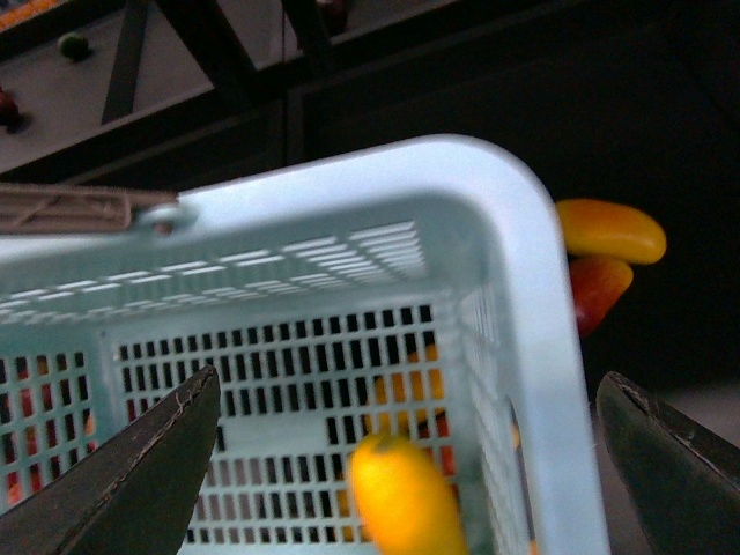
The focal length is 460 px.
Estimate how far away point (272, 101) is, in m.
0.746
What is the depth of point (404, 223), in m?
0.172
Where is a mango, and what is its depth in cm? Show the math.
Pixel: (405, 503)
Endpoints: (356, 509), (451, 486)
Size in the image = sqrt((451 - 356)^2 + (509 - 486)^2) = 98 px
True size: about 6.6 cm
Distance = focal length * true size / size in the image = 460 * 6.6 / 98 = 31.0 cm
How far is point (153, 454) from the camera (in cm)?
7.3
